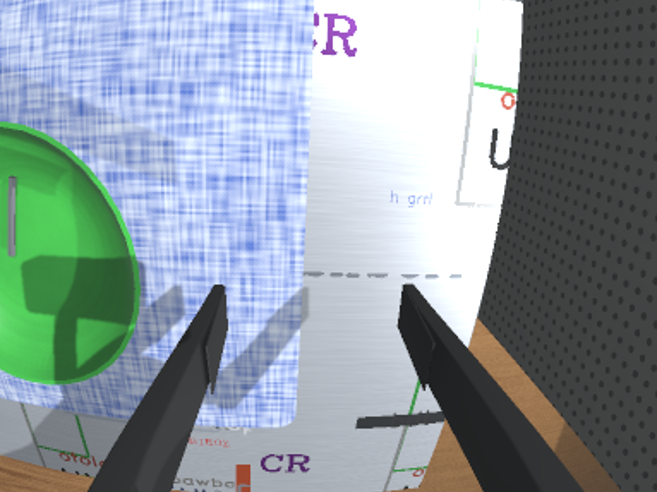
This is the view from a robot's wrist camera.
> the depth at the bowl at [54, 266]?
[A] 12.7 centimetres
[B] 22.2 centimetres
B
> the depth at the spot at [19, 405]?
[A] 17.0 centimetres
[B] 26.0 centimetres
B
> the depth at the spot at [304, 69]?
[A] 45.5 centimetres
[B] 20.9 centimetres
B
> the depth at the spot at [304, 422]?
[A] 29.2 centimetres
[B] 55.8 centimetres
A
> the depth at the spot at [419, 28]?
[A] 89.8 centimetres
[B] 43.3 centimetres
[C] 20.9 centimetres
C
